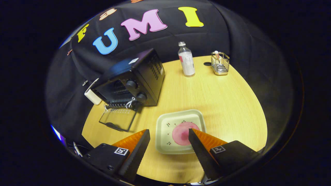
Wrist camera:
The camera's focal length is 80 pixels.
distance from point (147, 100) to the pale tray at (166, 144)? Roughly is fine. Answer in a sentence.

My estimate is 20 cm.

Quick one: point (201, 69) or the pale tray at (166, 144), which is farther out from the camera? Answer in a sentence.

Point (201, 69) is farther.

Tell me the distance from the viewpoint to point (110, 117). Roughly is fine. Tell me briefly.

Approximately 39 cm.

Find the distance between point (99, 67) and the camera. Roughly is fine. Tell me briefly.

Maybe 69 cm.

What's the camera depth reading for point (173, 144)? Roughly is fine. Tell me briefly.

Estimated at 21 cm.

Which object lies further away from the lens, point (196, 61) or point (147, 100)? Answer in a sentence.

My answer is point (196, 61).

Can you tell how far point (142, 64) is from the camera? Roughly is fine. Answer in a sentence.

That's 26 cm.

